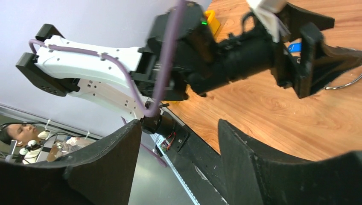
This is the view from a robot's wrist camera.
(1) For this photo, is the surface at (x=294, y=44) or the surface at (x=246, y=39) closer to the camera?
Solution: Looks like the surface at (x=246, y=39).
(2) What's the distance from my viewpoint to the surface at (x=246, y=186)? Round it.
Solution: It's roughly 8 cm from the lens.
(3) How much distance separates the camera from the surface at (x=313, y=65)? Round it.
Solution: I'd say 19 cm.
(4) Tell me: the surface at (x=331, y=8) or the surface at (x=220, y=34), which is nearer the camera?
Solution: The surface at (x=331, y=8) is in front.
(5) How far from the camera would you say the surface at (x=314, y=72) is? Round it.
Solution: Estimated at 21 cm.
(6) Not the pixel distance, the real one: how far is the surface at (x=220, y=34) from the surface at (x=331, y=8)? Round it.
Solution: I'd say 33 cm.
